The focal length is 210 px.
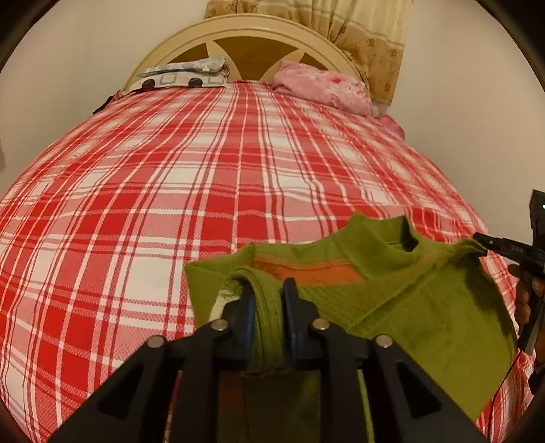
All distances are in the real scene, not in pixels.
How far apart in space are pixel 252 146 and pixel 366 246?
0.906 ft

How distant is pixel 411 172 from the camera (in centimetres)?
47.1

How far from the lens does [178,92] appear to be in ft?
2.403

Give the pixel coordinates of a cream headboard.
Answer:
[259, 37]

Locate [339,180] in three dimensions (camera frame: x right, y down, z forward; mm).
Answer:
(126, -90, 334)

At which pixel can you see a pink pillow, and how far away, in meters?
[324,85], 0.872 meters

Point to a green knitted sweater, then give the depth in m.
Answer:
(426, 307), 0.161 m

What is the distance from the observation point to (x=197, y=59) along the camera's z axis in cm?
95.7

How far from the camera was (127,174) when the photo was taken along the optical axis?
255 millimetres

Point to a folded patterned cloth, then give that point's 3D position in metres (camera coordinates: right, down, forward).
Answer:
(184,72), at (-0.448, -0.877, 0.820)

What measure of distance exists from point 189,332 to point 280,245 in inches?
4.32

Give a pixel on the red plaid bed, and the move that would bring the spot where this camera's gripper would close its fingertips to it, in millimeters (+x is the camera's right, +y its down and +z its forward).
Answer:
[170,204], offset (-110, -67, 91)

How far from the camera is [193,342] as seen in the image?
0.209ft

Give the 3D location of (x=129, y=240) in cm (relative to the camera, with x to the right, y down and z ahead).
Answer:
(-14.0, 0.8, 18.0)

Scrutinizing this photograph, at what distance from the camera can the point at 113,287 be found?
145 millimetres

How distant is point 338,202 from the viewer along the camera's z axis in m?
0.284

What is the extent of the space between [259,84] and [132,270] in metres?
1.342

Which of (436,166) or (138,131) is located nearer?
(138,131)

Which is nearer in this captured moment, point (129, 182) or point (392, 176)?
point (129, 182)

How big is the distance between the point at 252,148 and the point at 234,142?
45mm

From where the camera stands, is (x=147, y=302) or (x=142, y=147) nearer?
(x=147, y=302)

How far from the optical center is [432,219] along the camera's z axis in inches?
11.85
